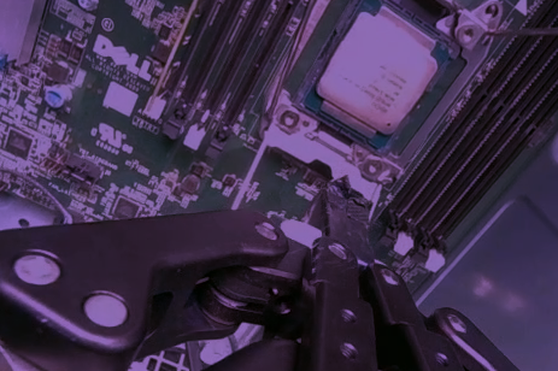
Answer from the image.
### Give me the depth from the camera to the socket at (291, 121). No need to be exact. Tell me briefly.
Close to 220 mm.

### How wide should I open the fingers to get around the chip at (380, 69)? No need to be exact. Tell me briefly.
Around 42 mm across.

